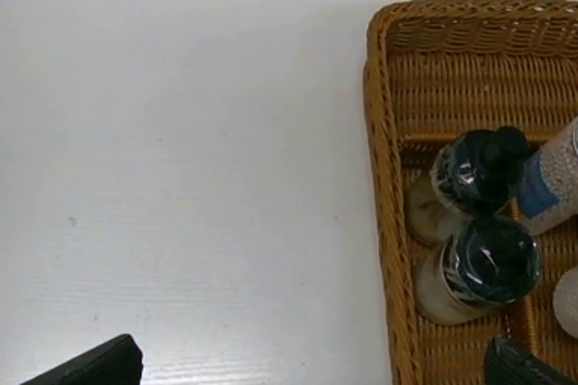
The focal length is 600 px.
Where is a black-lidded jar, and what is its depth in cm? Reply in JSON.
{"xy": [474, 177], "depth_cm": 40.0}
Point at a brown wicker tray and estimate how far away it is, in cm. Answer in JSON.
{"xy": [455, 67], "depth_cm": 54.4}
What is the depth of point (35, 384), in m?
0.110
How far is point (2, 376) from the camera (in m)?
0.439
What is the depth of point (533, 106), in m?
0.549
